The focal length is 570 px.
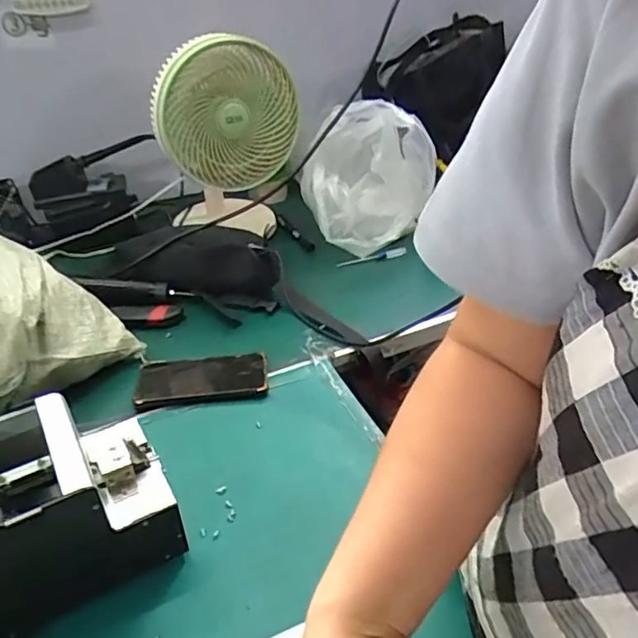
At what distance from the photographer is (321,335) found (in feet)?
2.714

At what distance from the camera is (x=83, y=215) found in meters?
1.025

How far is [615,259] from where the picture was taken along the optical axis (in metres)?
0.239

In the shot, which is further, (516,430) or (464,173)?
(516,430)

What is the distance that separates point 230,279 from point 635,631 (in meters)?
0.714

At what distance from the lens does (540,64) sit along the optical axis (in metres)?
0.249

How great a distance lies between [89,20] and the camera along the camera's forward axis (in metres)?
1.005

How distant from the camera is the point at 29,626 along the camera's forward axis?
486 millimetres

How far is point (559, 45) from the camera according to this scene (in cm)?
24.0

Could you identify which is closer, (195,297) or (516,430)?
(516,430)

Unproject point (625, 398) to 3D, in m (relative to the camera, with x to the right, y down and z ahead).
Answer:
(0.127, 0.033, 0.237)

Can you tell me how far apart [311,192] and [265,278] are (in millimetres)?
234

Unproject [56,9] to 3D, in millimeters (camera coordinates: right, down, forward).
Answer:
(-453, -534, 984)

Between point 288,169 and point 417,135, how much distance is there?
23.2 centimetres

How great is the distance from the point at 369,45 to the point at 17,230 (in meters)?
1.559

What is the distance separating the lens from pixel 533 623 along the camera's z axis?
0.332 meters

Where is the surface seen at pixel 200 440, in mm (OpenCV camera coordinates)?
(-138, 141, 662)

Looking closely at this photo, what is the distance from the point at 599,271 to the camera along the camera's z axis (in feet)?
0.819

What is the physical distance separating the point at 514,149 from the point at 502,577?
265mm

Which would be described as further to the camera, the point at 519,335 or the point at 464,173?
the point at 519,335

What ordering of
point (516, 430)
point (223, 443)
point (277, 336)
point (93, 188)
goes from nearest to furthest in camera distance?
point (516, 430) → point (223, 443) → point (277, 336) → point (93, 188)

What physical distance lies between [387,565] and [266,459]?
36.2 centimetres

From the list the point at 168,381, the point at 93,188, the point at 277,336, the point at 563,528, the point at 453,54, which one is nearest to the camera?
the point at 563,528
